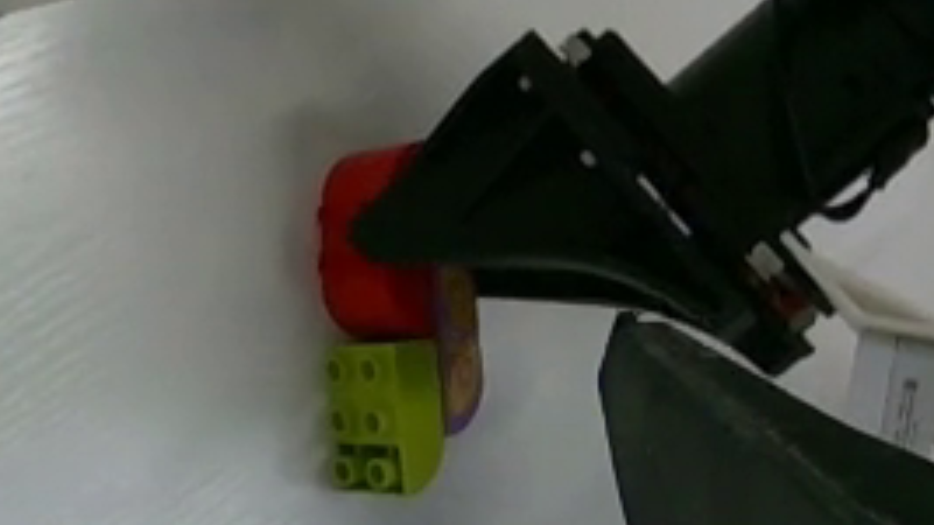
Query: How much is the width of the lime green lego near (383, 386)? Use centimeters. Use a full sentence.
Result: The span of the lime green lego near (383, 386) from edge to edge is 3.6 cm.
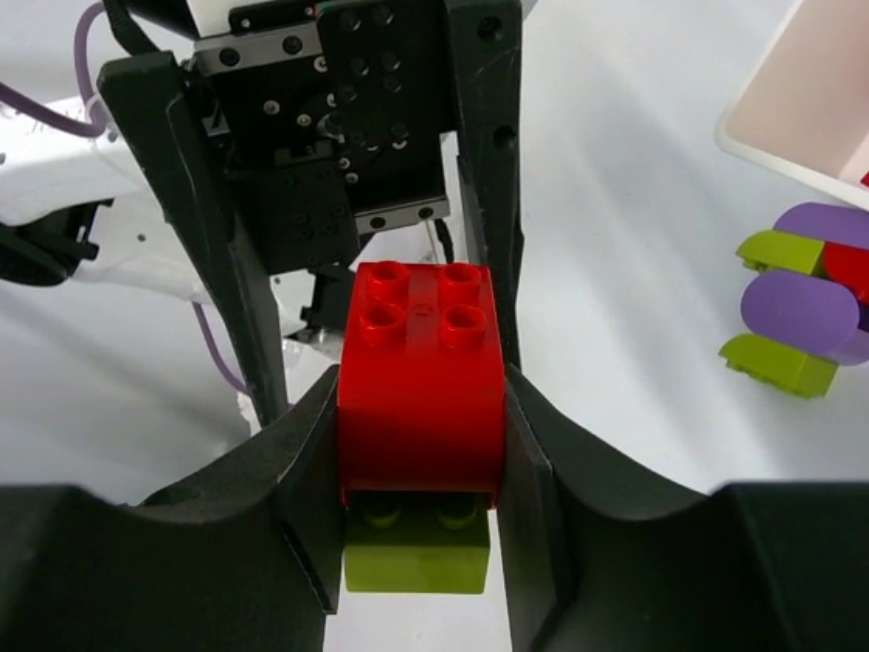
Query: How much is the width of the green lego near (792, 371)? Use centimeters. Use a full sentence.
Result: The span of the green lego near (792, 371) from edge to edge is 2.2 cm.
